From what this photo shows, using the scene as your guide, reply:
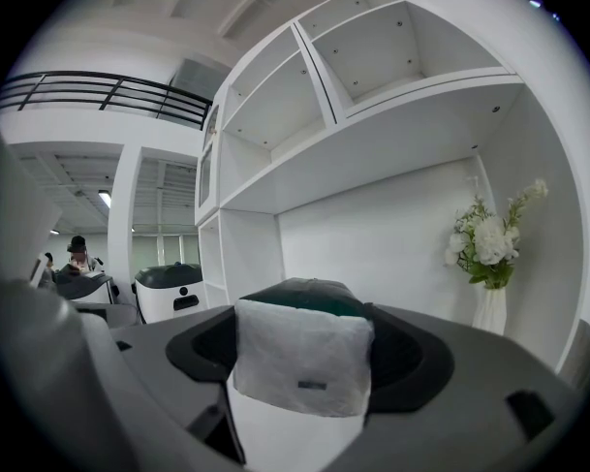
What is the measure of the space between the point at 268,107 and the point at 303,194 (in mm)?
331

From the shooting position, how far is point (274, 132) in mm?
521

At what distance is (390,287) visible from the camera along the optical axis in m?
0.334

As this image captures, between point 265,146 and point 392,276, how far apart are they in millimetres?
700

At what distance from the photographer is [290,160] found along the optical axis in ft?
0.788

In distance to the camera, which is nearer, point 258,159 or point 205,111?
point 258,159

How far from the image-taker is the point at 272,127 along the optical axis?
19.40 inches

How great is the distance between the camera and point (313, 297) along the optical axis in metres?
0.083

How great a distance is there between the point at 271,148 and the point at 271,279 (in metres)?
0.580

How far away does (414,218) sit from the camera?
29.8 centimetres

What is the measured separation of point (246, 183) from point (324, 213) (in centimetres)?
26.1

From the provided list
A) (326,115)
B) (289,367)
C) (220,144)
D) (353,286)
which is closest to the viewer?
(289,367)

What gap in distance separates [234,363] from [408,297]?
0.409m

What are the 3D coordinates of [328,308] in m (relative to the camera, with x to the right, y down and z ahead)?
(0.019, 0.040, 0.075)

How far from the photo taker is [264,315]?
0.074 metres

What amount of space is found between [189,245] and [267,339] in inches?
278.13

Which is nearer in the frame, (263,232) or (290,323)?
(290,323)

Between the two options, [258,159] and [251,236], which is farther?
[258,159]

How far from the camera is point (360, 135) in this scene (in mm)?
180

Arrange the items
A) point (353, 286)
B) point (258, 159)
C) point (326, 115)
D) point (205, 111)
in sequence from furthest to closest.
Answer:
1. point (205, 111)
2. point (258, 159)
3. point (353, 286)
4. point (326, 115)

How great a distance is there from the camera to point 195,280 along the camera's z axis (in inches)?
33.54

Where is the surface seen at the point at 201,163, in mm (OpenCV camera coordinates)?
(-455, -349, 602)

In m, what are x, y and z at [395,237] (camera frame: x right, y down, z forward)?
(0.257, 0.005, 0.330)
